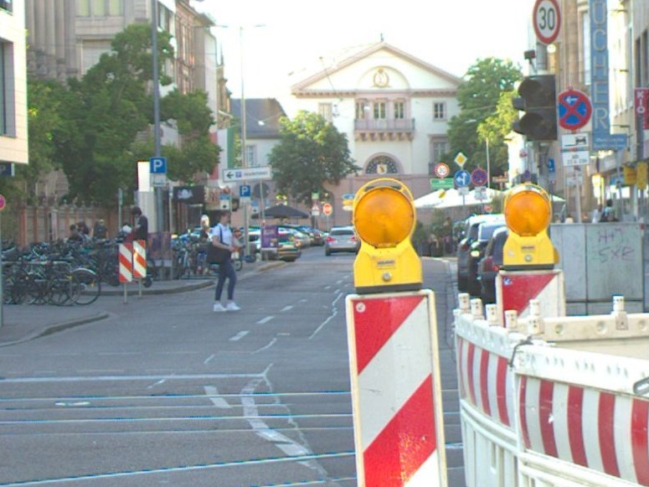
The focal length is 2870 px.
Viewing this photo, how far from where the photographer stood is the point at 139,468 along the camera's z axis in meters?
17.0

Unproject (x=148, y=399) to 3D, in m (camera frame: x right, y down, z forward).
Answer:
(-1.42, 1.25, 23.13)

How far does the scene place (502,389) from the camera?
1092cm

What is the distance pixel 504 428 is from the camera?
11069 millimetres

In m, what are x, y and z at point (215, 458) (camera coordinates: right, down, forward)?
(-0.67, 1.30, 17.59)

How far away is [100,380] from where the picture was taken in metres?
26.1

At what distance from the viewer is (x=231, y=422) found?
66.3ft

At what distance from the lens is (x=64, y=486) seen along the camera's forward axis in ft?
52.1

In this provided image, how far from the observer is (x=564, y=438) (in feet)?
30.6

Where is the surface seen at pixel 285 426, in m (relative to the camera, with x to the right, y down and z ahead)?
(-0.26, 1.25, 19.75)

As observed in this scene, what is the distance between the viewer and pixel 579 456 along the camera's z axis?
9.02 meters

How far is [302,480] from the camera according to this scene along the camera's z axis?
15.8 meters
